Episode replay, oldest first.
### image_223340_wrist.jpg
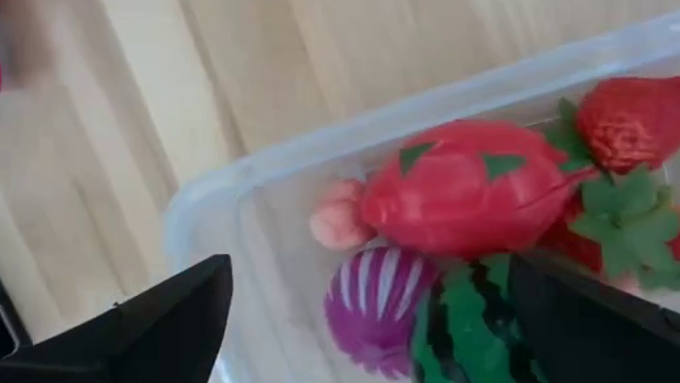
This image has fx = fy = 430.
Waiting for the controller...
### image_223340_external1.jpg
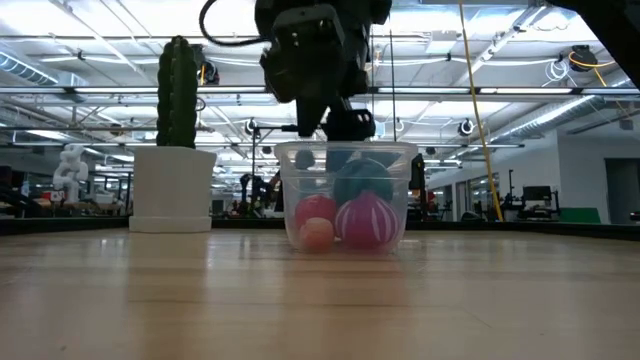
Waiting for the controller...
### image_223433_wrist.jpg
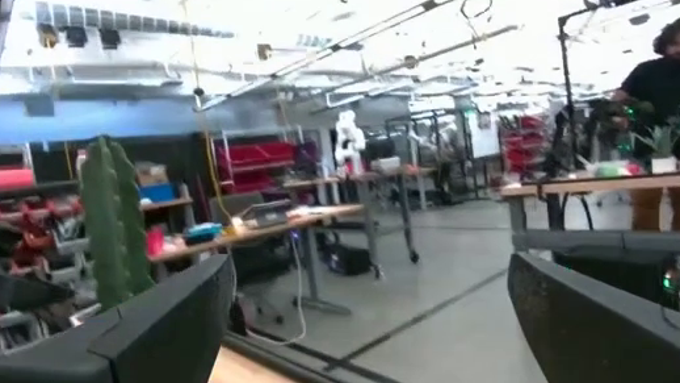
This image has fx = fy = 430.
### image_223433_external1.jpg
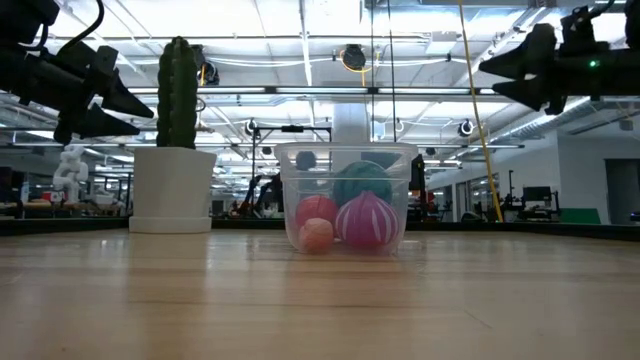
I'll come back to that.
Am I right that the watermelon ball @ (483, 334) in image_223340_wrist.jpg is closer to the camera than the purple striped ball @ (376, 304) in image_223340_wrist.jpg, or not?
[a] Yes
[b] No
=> [a]
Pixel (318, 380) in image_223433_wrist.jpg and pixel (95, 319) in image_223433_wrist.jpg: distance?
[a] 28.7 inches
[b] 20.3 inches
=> [b]
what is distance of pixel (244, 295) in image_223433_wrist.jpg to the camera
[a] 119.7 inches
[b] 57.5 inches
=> [a]
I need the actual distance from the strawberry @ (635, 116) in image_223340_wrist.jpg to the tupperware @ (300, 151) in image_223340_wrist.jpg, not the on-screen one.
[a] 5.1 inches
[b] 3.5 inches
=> [a]
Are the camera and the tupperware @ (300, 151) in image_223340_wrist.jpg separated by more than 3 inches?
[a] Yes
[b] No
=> [a]
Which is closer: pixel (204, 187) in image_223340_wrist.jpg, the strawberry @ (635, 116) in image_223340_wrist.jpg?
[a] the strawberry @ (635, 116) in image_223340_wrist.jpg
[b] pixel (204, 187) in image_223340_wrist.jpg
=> [a]
